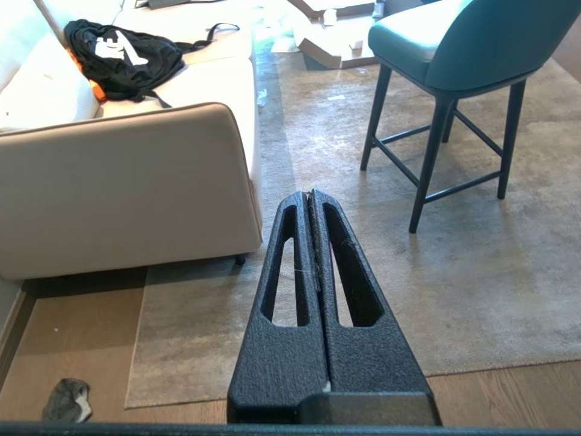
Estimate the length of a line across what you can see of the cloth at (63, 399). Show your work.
Actual size ≈ 11.3 cm
Edges: (47, 399), (89, 400)
Size in the image = sqrt((89 - 47)^2 + (400 - 399)^2) = 42 px
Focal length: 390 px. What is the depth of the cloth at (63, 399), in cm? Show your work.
Distance = focal length * actual size / size in the image = 390 * 11.3 / 42 = 104.9 cm
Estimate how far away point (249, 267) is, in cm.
135.9
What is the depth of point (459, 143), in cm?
164.3
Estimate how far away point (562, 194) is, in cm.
142.0
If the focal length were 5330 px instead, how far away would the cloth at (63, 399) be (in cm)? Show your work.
Distance = focal length * actual size / size in the image = 5330 * 11.3 / 42 = 1434.0 cm
